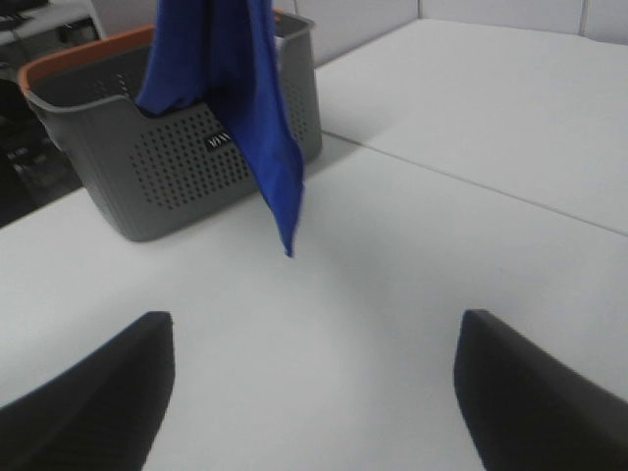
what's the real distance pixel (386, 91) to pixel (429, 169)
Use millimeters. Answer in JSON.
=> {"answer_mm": 220}
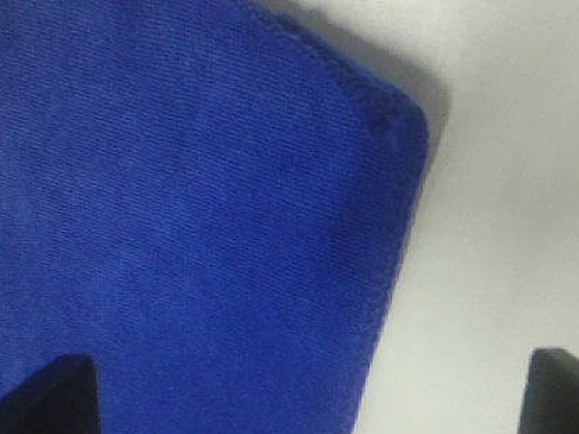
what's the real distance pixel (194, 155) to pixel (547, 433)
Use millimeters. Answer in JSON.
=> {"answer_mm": 118}
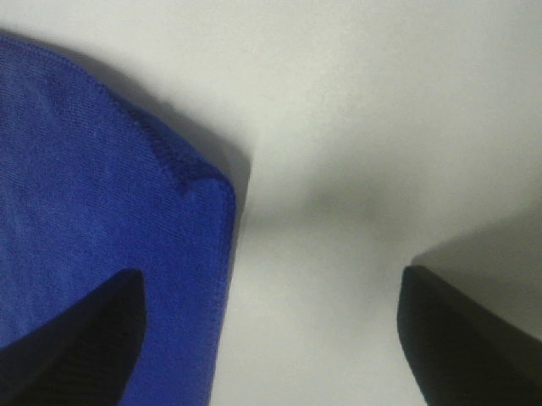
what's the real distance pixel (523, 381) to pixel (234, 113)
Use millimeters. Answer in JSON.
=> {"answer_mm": 107}
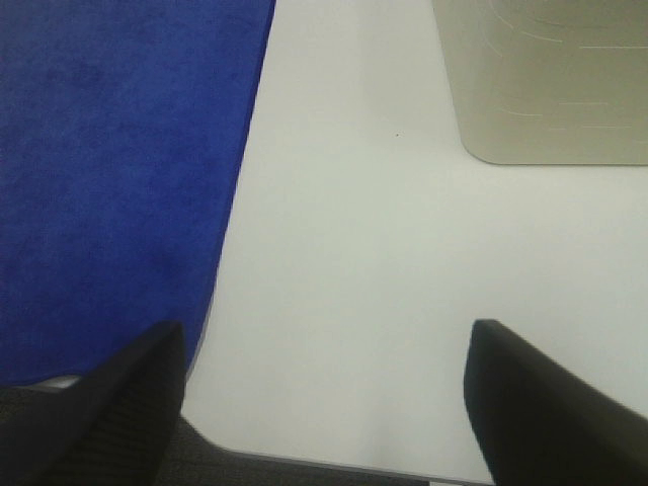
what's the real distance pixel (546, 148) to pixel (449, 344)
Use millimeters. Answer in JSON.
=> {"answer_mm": 185}
